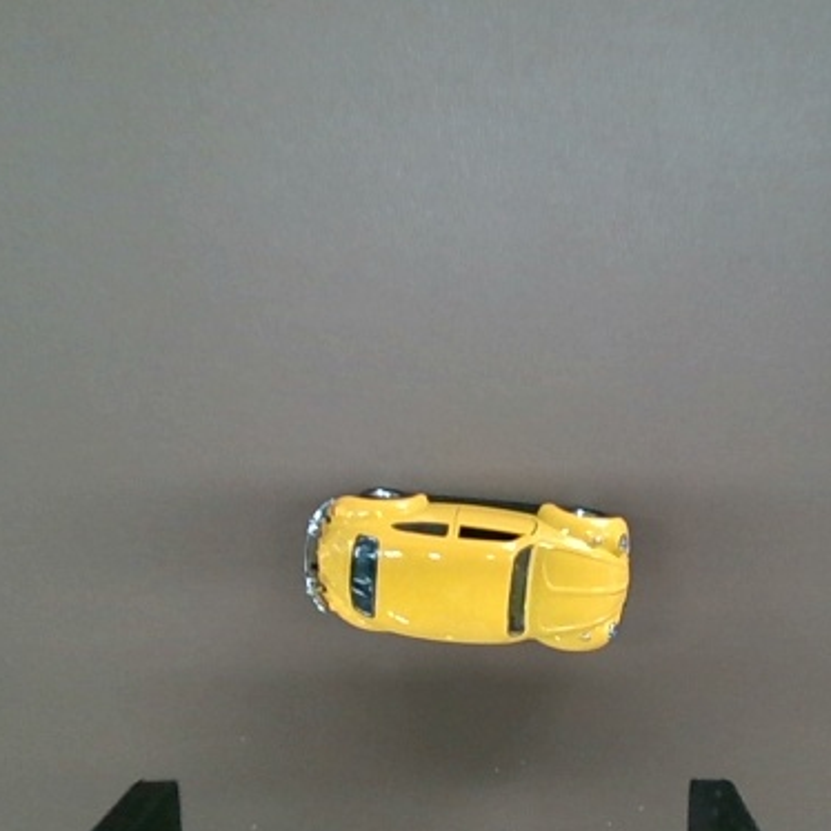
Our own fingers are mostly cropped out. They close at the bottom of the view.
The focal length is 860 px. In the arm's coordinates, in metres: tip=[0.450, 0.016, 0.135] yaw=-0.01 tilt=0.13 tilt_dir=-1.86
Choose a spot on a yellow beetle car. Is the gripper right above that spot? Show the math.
Yellow beetle car: at (443, 569)
Going straight down, the gripper lands at: (469, 596)
Offset right in the image ≈ -0.008 m
Offset up in the image ≈ 0.009 m
Image right, in the arm's axes = (cos(yaw), sin(yaw)) = (cos(-0.01), sin(-0.01)) = (1.000, -0.010)
Image up, in the arm's axes = (-sin(yaw), cos(yaw)) = (0.010, 1.000)
Move = offset right * image right + offset up * image up = -0.008 * (1.000, -0.010) + 0.009 * (0.010, 1.000) = (-0.008, 0.009) m
New position = tip + move = (0.450, 0.016) + (-0.008, 0.009) = (0.442, 0.025) m
Length of the move = sqrt((-0.008)^2 + 0.009^2) = 0.012 m
Lined up (within 0.02 m)? 0.012 < 0.02, so yes
